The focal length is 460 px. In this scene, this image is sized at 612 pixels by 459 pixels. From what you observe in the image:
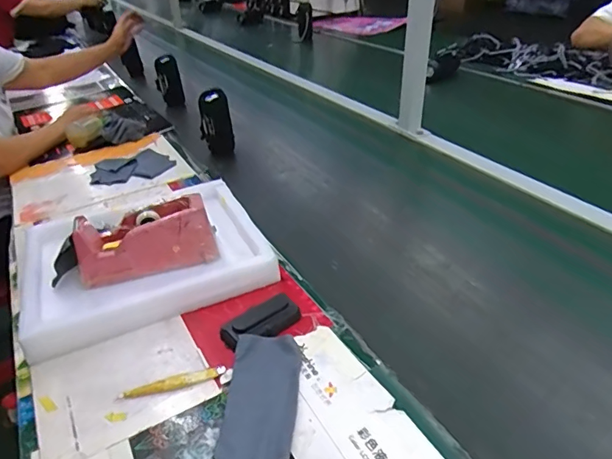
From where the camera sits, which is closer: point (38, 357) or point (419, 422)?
point (419, 422)

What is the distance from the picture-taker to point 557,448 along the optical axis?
1.546 feet

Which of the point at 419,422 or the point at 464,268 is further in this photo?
the point at 464,268

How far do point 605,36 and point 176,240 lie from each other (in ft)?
5.37

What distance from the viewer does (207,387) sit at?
53.9cm

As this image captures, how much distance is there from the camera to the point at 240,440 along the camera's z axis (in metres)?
0.48

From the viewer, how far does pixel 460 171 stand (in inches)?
48.30

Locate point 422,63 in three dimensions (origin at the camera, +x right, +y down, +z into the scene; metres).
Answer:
(0.275, -0.391, 1.103)

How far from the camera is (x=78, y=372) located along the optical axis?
57.6 centimetres

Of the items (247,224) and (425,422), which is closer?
(425,422)

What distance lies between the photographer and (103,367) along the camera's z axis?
58.2 cm

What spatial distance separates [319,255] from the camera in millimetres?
1415

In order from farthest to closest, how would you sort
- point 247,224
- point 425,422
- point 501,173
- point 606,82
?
1. point 606,82
2. point 501,173
3. point 247,224
4. point 425,422

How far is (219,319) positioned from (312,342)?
0.442 feet

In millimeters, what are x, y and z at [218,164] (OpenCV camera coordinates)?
(-211, -158, 1105)

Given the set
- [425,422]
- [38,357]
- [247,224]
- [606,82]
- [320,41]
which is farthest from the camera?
[320,41]

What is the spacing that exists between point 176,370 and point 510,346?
1.05 meters

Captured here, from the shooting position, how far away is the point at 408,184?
1339 millimetres

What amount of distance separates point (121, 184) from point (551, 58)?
1398 millimetres

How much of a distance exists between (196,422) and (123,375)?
13.2 centimetres

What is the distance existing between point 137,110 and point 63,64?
1.281 ft

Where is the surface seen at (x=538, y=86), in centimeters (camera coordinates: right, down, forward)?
(70.2, -43.5, 143.8)

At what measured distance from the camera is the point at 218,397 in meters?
0.53
